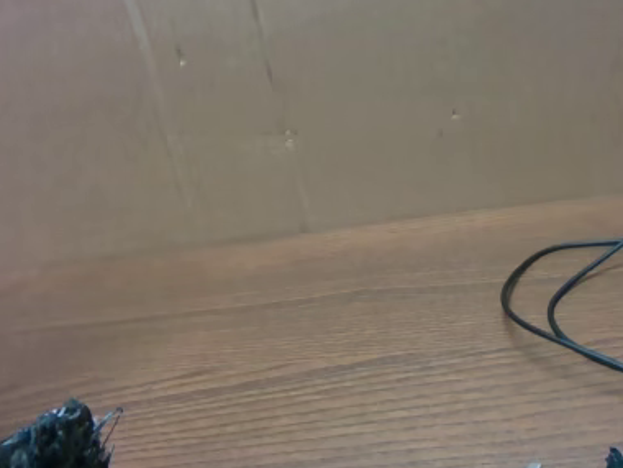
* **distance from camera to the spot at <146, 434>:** 40 cm
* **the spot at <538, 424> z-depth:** 31 cm
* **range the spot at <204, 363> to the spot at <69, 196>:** 37 cm
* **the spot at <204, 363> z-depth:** 46 cm
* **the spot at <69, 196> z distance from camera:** 72 cm
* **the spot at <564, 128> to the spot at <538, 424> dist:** 36 cm
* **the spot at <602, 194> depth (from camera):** 57 cm
